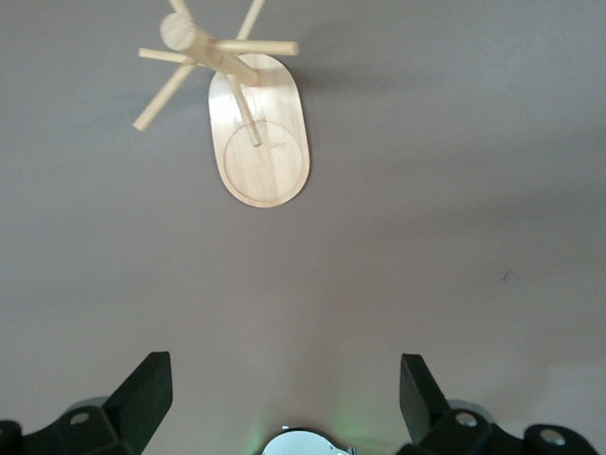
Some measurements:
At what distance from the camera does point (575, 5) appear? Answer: 516 mm
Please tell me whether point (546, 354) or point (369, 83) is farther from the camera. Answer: point (546, 354)
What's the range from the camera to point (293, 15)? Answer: 538 mm
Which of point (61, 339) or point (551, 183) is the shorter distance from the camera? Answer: point (551, 183)
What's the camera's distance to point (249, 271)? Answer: 634 mm
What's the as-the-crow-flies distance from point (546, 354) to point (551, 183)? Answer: 294 mm
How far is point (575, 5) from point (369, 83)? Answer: 289 mm
